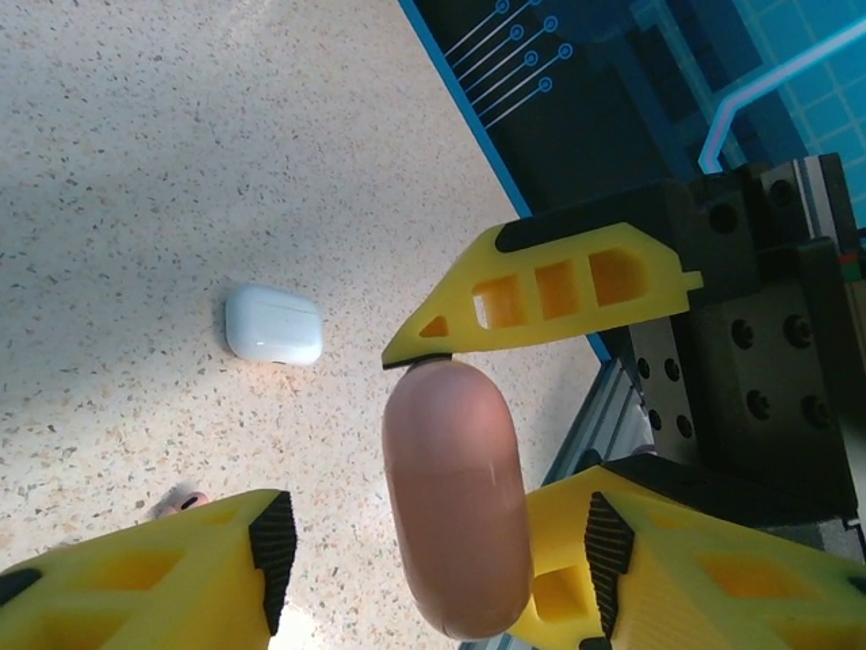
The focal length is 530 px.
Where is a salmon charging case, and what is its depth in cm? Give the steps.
Position in the image: (453, 508)
Edges: (393, 508), (524, 489)
Apparent size = sqrt((524 - 393)^2 + (508 - 489)^2) = 132 px
Real size ≈ 2.5 cm
Depth = focal length * real size / apparent size = 530 * 2.5 / 132 = 10.0 cm
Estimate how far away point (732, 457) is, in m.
0.132
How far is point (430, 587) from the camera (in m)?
0.095
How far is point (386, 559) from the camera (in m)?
0.316
